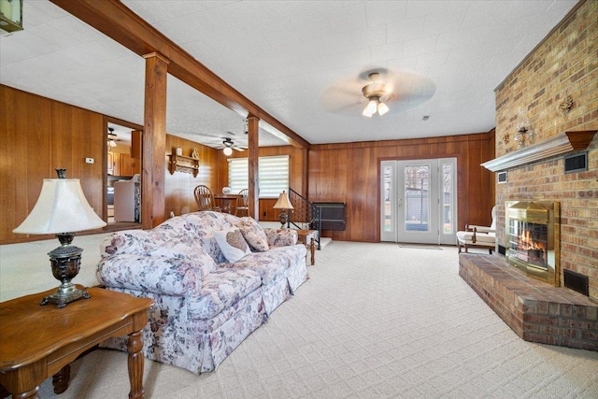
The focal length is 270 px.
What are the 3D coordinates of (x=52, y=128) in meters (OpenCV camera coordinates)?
(-3.97, -1.15, 4.28)

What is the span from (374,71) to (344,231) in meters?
4.52

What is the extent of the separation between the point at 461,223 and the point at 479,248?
64 cm

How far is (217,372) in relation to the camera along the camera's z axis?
1.72 m

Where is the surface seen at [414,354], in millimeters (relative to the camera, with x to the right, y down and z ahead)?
(835, 1123, 1921)

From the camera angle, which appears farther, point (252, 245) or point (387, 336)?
point (252, 245)

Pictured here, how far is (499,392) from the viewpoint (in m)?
1.54

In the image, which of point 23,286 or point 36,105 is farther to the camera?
point 36,105

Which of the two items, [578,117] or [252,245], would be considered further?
[252,245]

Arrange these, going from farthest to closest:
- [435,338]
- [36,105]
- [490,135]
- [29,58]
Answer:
[490,135] → [36,105] → [29,58] → [435,338]

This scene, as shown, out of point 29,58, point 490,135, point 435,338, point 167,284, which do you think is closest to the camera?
point 167,284

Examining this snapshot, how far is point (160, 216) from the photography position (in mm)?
2502

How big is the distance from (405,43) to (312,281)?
2918 mm

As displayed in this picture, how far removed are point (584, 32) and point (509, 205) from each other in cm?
183

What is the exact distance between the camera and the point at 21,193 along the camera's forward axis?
3984 mm

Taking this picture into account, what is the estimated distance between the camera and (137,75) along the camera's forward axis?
3338mm

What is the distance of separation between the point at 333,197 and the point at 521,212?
447cm

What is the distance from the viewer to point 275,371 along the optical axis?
68.4 inches

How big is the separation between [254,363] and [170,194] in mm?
5776

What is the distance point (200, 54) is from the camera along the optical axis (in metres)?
2.73

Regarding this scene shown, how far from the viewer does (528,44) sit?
8.47 feet

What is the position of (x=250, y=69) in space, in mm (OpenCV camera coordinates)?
(-552, -1489, 3043)

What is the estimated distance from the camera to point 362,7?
2.05 metres
